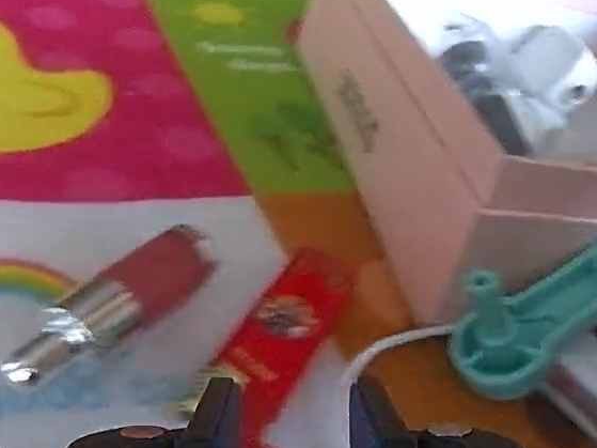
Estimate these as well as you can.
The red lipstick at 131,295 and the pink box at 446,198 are 10 centimeters apart.
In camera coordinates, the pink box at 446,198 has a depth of 24 centimeters.
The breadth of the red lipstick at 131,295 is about 2 centimeters.
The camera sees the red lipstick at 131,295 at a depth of 21 centimeters.
